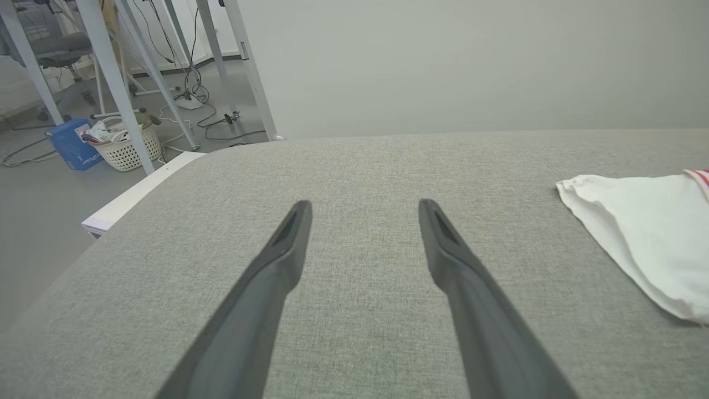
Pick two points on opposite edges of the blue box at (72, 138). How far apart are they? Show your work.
Real size: about 21.3 cm
Endpoints: (64, 122), (87, 169)
Size in pixels = sqrt((87 - 64)^2 + (169 - 122)^2) = 52 px
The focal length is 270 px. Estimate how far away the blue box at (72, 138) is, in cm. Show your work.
Distance = focal length * real size / size in pixels = 270 * 21.3 / 52 = 110.6 cm
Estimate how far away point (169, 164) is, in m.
0.777
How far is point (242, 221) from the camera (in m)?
0.248
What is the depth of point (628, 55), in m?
0.437
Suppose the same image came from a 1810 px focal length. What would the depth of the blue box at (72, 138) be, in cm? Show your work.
Distance = focal length * real size / size in pixels = 1810 * 21.3 / 52 = 741.4 cm
